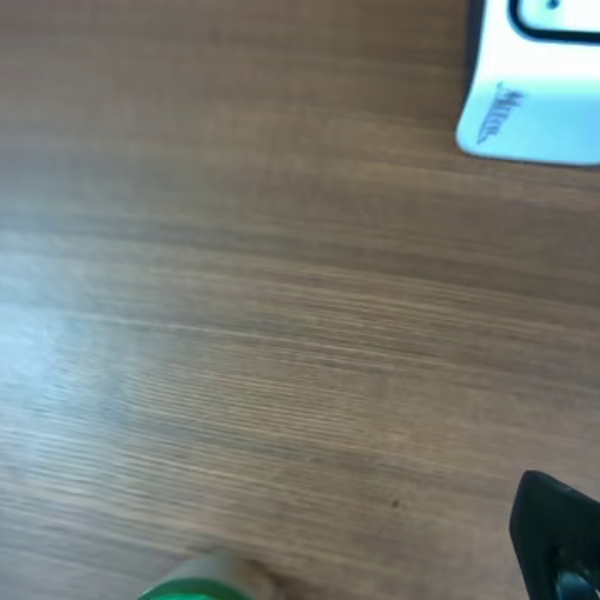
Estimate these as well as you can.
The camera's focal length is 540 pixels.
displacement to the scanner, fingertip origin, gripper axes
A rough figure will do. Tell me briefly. 15cm right, 6cm up and 20cm forward in the hand's frame.
